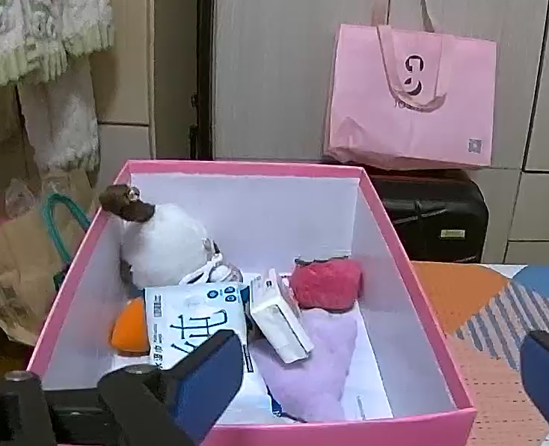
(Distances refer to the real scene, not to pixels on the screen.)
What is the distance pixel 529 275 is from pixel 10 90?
1.192m

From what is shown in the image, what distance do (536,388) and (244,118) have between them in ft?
3.566

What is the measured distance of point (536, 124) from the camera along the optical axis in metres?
1.141

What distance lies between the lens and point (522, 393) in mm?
372

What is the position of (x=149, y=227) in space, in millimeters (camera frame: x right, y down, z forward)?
(-95, 3, 417)

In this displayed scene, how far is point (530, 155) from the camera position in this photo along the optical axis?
117.7cm

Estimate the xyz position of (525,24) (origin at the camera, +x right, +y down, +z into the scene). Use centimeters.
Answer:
(51.9, -42.5, 104.3)

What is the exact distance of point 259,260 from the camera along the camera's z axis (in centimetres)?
49.7

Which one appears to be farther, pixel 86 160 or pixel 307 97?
pixel 86 160

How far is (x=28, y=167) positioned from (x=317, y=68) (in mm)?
738

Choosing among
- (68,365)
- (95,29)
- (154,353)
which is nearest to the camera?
(68,365)

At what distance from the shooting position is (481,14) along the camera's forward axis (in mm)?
1040

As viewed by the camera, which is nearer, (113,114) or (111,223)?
(111,223)

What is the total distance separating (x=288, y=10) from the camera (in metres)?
1.062

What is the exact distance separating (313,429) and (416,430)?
1.72 inches

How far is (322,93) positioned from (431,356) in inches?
36.50

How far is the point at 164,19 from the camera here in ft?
4.070

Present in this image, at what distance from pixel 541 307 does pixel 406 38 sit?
2.286 feet

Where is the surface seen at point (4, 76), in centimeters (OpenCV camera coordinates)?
(-47.6, -24.3, 86.5)

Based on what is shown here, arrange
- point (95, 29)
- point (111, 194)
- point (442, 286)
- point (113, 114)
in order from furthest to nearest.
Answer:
point (113, 114)
point (95, 29)
point (442, 286)
point (111, 194)

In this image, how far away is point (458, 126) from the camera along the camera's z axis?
100.6 centimetres

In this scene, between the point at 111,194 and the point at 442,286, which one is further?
the point at 442,286

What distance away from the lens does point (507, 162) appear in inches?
46.73
